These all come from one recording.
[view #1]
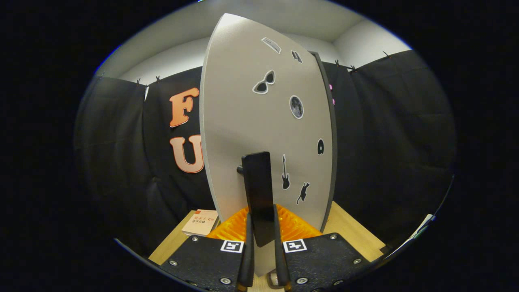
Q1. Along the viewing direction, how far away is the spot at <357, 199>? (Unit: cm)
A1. 95.5

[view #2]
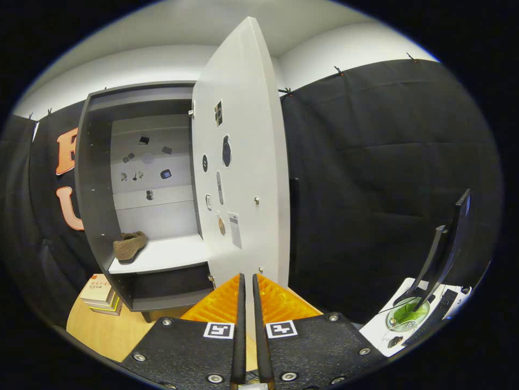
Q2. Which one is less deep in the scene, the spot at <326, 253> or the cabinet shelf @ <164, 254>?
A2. cabinet shelf @ <164, 254>

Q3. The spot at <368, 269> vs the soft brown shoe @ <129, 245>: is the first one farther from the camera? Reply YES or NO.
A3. YES.

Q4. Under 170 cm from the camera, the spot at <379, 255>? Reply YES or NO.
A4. YES.

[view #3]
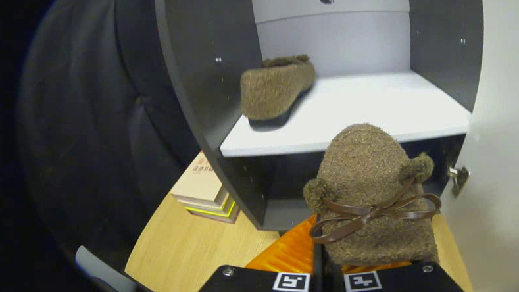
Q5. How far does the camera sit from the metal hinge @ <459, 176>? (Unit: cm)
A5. 21.7

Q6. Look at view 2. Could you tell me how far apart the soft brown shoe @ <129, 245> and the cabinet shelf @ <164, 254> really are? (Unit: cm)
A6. 12.0

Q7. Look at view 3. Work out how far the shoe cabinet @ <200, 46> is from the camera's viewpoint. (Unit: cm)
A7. 25.1

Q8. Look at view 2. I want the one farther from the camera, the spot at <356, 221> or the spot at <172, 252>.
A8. spot at <356, 221>

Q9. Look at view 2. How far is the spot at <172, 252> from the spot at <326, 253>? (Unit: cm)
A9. 95.3

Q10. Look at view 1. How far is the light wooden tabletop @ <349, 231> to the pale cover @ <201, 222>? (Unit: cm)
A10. 78.3

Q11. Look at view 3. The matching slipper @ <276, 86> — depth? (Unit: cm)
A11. 27.7

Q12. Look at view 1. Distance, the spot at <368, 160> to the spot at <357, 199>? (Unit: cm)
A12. 44.5

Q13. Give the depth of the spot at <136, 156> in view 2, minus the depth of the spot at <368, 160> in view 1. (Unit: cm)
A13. -32.7

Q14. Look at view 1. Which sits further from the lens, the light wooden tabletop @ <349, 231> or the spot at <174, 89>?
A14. spot at <174, 89>

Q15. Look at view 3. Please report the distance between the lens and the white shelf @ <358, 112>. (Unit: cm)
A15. 28.2

